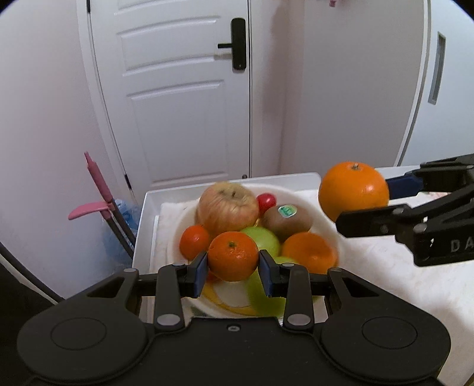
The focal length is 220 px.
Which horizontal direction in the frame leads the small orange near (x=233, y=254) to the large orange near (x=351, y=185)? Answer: Right.
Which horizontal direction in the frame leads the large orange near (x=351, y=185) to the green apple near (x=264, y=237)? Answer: Left.
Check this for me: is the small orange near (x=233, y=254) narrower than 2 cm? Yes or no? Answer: No.
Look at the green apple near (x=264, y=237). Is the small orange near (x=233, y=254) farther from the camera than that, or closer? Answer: Closer.
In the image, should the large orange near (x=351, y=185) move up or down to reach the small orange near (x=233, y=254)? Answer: Down.
